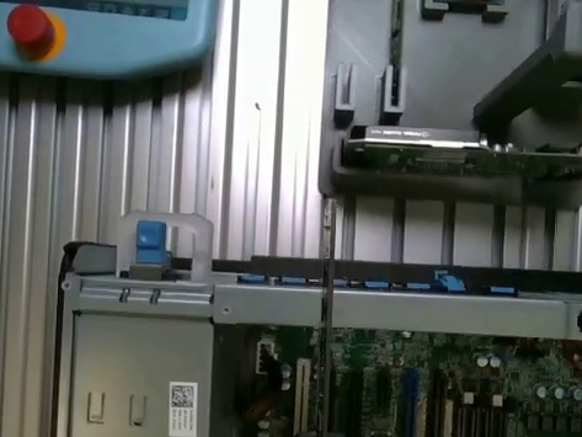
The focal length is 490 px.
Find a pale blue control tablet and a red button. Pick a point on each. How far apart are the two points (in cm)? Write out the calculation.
Pale blue control tablet: pixel (69, 19), depth ≈ 35.7 cm
Red button: pixel (31, 30), depth ≈ 33.7 cm
Difference across the image ≈ 2.5 cm
Depth difference = 35.7 - 33.7 = 2.0 cm
Straight-line distance = √(difference across the image² + depth difference²) = √(2.5² + 2.0²) = 3.2 cm
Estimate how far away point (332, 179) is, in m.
0.38
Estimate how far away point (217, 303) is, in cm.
21.9
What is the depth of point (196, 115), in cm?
39.3
